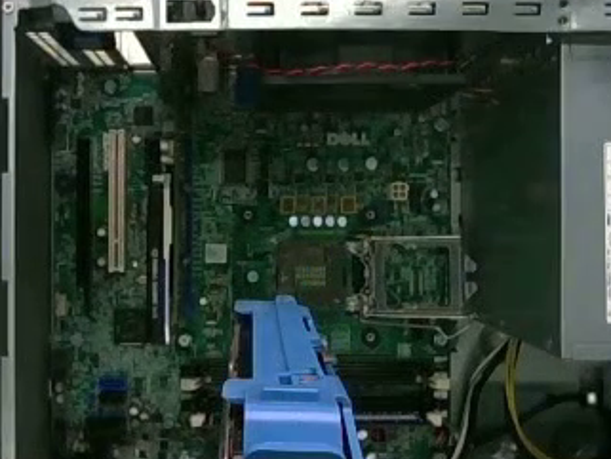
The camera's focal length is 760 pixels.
### How far is the point at <80, 372> from me, looking through this camera in centimetres?
45.4

### Find the depth of the point at <235, 202>. Use centimetres.
46.1

### Need depth of the point at <113, 67> from the camera. Use centimetres.
44.8

### How much farther than the point at <271, 338> is the point at <122, 400> from the camera in centimetres?
23.5

### depth of the point at <134, 155>
Use centimetres.
45.1

### how far between the point at <113, 67> and the point at <134, 155>
Use centimetres.
5.5

### please estimate depth for the point at <128, 425>
Use centimetres.
45.4

### Now find how far the point at <235, 202> is from the point at <122, 400>. Use centimetres.
13.8

